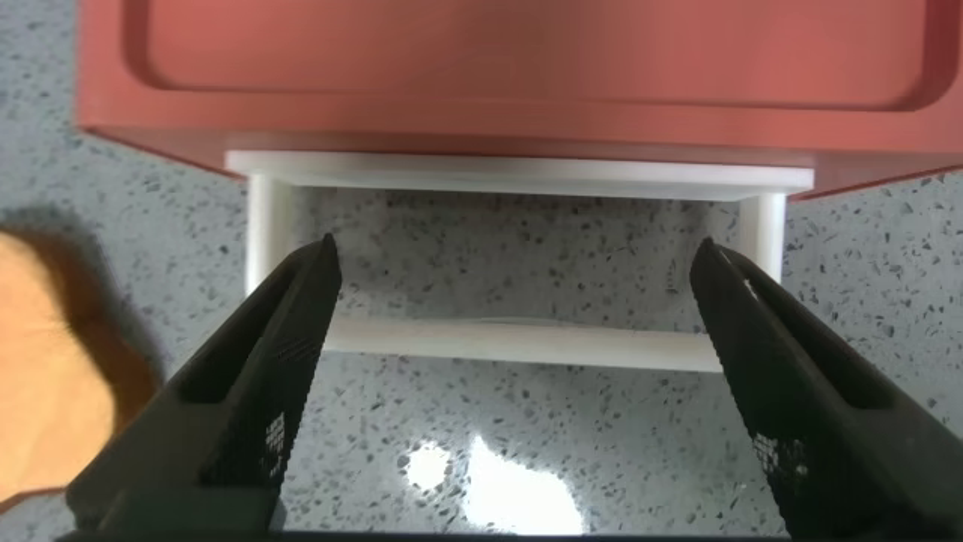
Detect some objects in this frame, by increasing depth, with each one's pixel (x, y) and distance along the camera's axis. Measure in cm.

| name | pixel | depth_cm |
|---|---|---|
| red plastic box | [855, 92] | 9.9 |
| light brown wooden object | [68, 383] | 16.2 |

